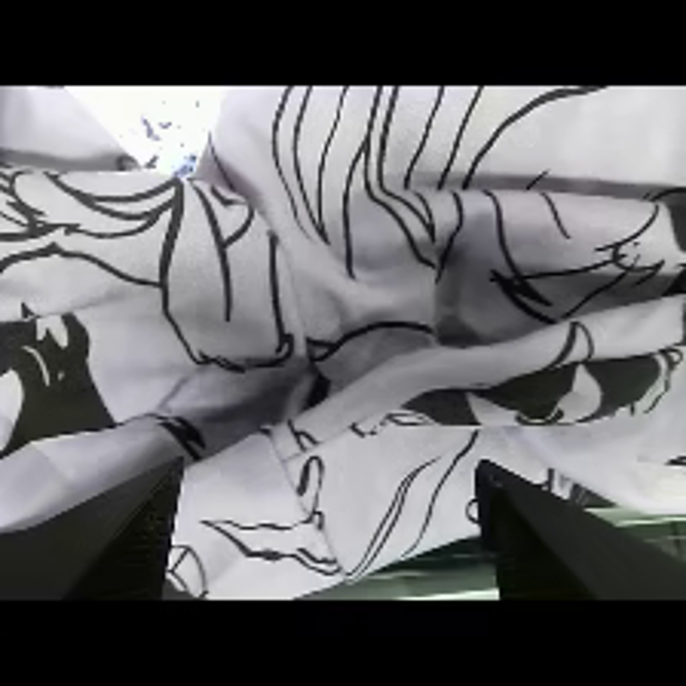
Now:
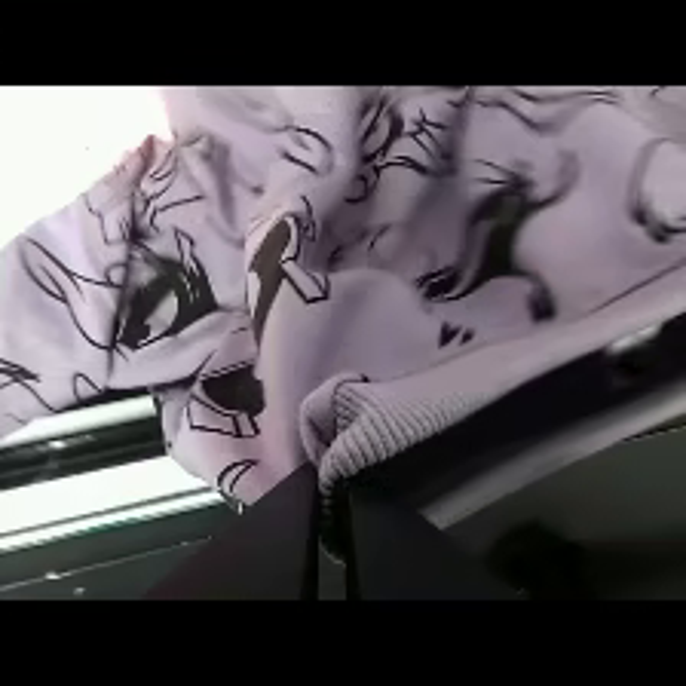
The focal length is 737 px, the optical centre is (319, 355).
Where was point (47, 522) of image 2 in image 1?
out of view
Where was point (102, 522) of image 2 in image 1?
out of view
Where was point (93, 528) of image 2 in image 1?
out of view
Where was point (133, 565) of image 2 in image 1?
out of view
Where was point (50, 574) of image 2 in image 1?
out of view
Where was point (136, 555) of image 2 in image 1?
out of view
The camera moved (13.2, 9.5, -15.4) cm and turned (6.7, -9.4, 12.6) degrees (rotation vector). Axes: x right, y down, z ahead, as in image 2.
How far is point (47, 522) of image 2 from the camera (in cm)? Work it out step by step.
Match in image 1: out of view, so can't triangulate
Estimated depth ≈ 45.7 cm
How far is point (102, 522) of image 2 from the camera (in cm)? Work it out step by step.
Match in image 1: out of view, so can't triangulate
Estimated depth ≈ 46.2 cm
